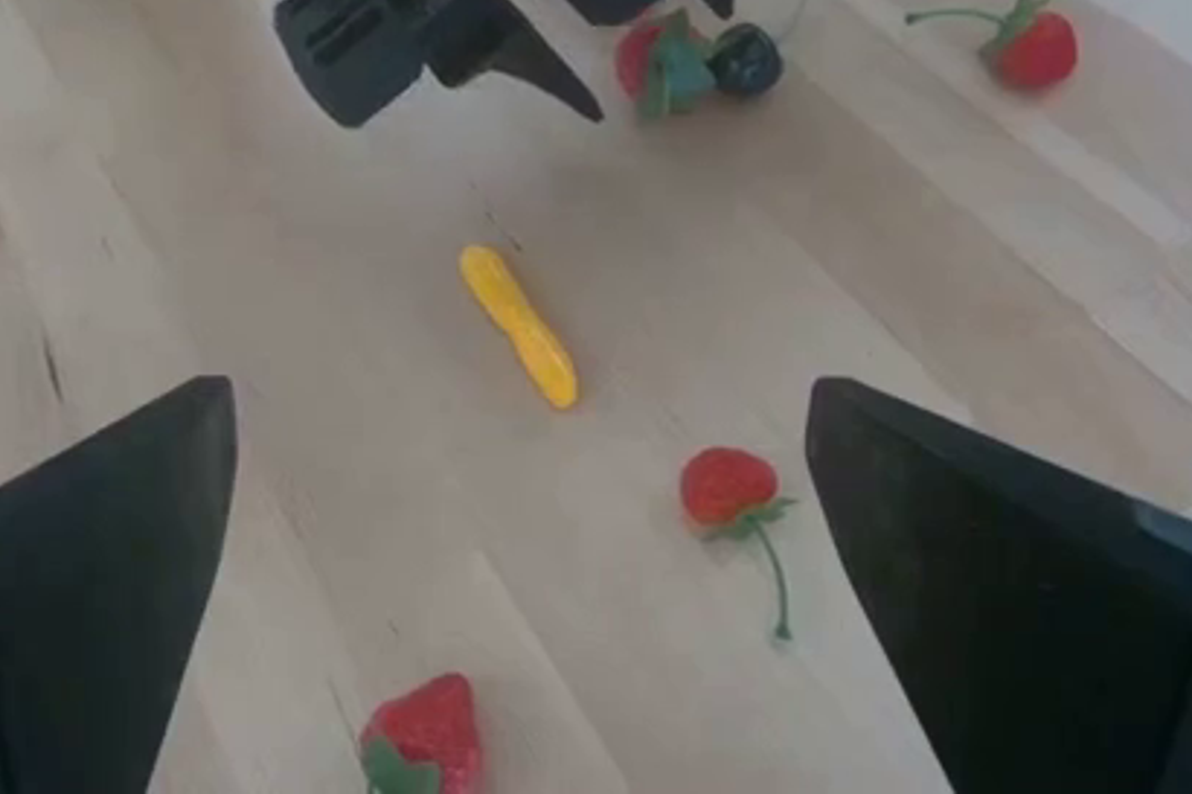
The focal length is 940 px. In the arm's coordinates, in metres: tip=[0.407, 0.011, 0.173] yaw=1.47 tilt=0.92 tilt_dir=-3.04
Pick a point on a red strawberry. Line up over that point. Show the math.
Red strawberry: pixel (1027, 53)
Where the gripper would land: (662, 657)
Error right in the image ~ 0.142 m
Error up in the image ~ 0.180 m
Image right, in the arm's axes = (cos(yaw), sin(yaw)) = (cos(1.47), sin(1.47)) = (0.101, 0.995)
Image up, in the arm's axes = (-sin(yaw), cos(yaw)) = (-0.995, 0.101)
Move = error right * image right + error up * image up = 0.142 * (0.101, 0.995) + 0.180 * (-0.995, 0.101) = (-0.165, 0.159) m
Goal = tip + move = (0.407, 0.011) + (-0.165, 0.159) = (0.242, 0.170) m
Distance to move = sqrt((-0.165)**2 + 0.159**2) = 0.229 m
Lined up before moving (within 0.02 m)? 0.229 >= 0.02, so no
